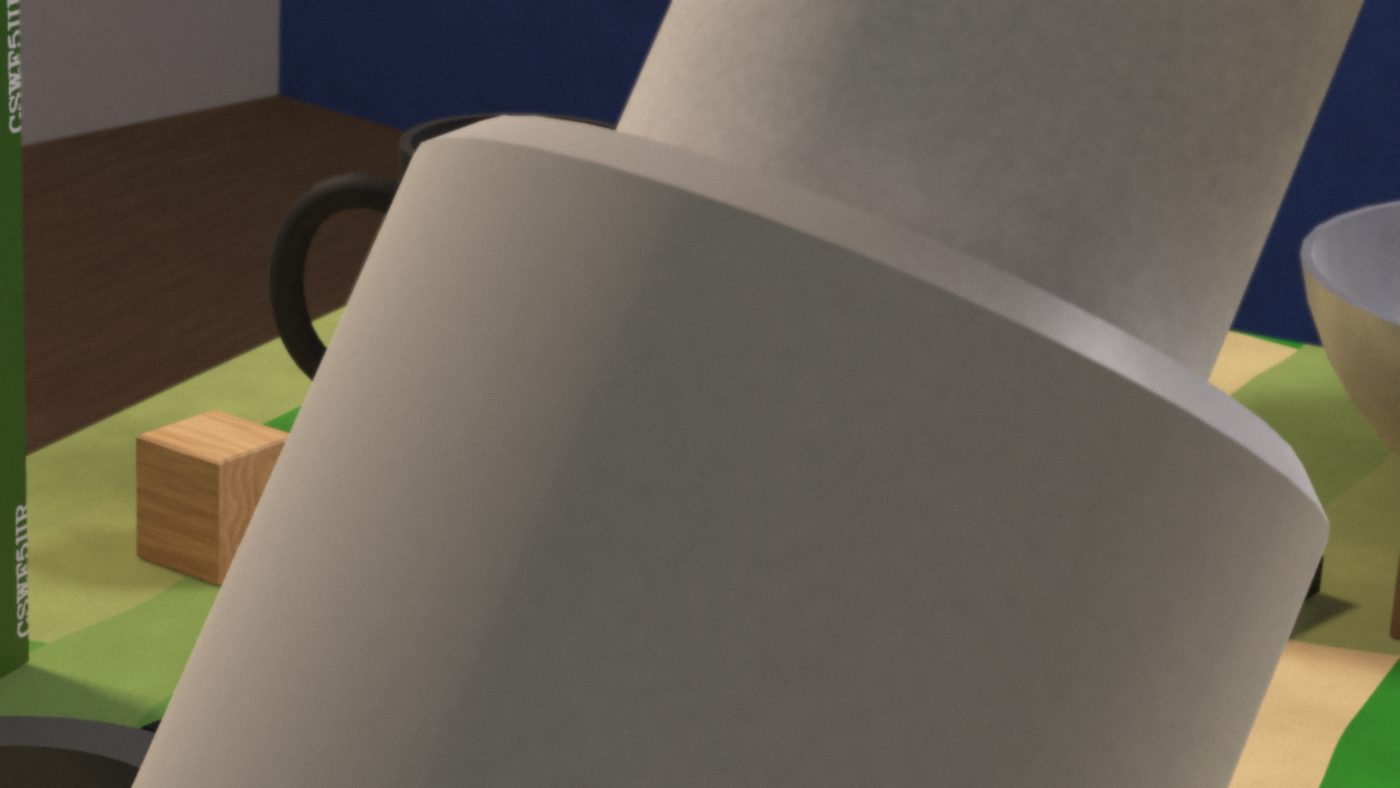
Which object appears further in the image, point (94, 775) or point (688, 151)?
point (94, 775)

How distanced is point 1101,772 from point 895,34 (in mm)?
47

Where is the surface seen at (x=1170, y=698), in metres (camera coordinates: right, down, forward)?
(0.028, 0.018, 0.209)

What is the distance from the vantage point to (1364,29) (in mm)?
3797

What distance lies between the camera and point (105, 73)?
475.6cm

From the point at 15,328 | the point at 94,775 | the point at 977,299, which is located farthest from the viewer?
the point at 15,328

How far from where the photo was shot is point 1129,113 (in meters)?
0.216

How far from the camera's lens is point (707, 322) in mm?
201

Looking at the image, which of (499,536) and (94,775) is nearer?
(499,536)

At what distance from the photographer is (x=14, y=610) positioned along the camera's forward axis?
83.4cm

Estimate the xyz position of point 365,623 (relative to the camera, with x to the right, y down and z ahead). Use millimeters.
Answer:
(-20, 14, 205)

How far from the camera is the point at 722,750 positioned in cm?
19.7

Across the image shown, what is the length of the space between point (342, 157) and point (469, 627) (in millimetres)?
4536

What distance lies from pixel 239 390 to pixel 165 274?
3157 millimetres

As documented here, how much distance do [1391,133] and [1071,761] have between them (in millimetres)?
3686

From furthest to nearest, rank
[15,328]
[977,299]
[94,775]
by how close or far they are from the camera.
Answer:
1. [15,328]
2. [94,775]
3. [977,299]

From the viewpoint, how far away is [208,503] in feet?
2.921

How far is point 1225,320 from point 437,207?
0.053 meters

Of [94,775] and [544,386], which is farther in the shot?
[94,775]

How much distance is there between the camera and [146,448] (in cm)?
89.9

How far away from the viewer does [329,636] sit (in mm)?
207

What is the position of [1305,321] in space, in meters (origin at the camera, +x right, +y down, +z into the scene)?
(0.686, -0.082, 3.929)

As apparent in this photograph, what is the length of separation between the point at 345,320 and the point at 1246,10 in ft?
0.200
